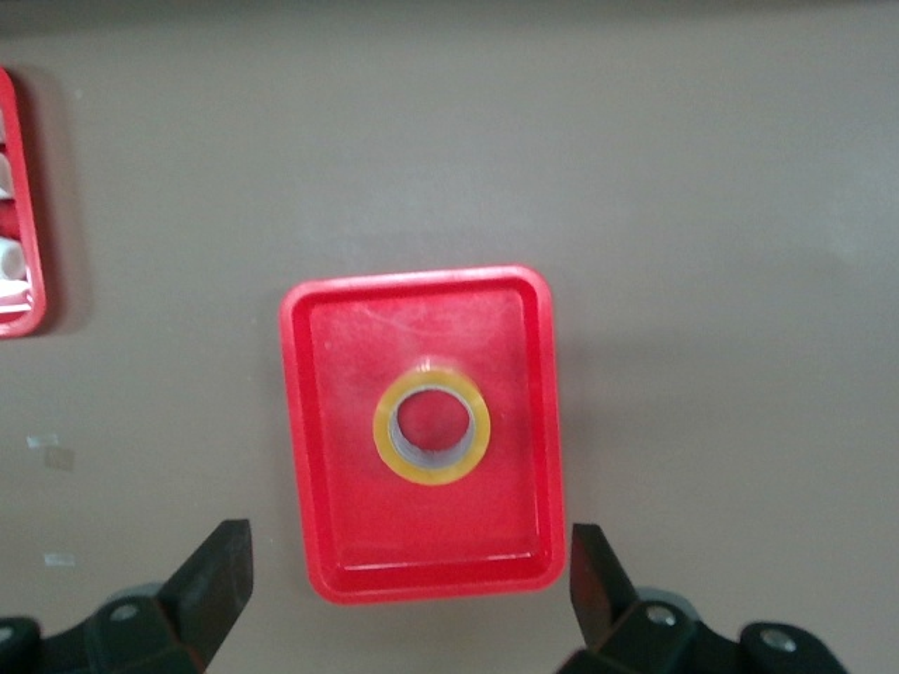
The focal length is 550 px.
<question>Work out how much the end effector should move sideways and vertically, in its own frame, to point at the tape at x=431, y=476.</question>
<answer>0.6 centimetres to the left, 11.3 centimetres down</answer>
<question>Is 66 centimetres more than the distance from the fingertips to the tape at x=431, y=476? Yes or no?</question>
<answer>yes</answer>
